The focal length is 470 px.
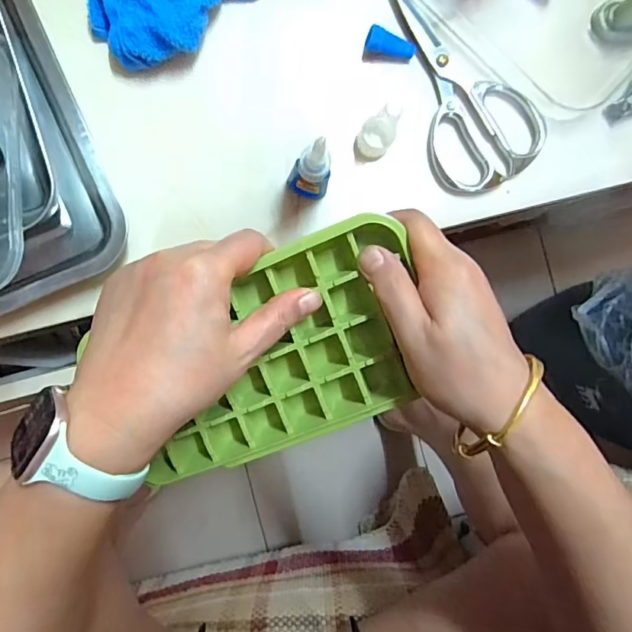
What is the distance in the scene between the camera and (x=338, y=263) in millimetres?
296

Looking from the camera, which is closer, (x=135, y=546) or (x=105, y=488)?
(x=105, y=488)

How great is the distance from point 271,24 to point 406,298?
0.272 m

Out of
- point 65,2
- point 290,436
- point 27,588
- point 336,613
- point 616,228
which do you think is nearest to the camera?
point 27,588

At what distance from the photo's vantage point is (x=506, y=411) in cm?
24.7

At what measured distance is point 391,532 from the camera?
2.321ft

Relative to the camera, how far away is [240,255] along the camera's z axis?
25.0cm

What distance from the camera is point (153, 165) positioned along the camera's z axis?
356 millimetres

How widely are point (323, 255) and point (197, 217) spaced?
128 mm

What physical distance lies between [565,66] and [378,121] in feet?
0.561

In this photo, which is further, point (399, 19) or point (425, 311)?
point (399, 19)

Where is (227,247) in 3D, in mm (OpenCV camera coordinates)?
(-48, -37, 248)

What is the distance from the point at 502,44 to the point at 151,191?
31.3cm

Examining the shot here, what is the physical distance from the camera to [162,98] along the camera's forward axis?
36.1cm

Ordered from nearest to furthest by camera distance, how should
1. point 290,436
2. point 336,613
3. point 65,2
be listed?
point 290,436, point 65,2, point 336,613

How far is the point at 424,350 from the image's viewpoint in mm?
246

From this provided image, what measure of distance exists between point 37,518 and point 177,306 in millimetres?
121

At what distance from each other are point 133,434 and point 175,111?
0.266 meters

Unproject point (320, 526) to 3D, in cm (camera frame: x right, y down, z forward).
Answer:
(0.5, 35.6, 79.9)

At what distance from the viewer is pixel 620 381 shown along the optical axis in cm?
57.9

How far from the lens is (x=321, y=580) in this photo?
594 mm

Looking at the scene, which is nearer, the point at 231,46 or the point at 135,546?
the point at 231,46

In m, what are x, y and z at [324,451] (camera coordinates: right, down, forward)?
(0.010, 0.235, 0.818)
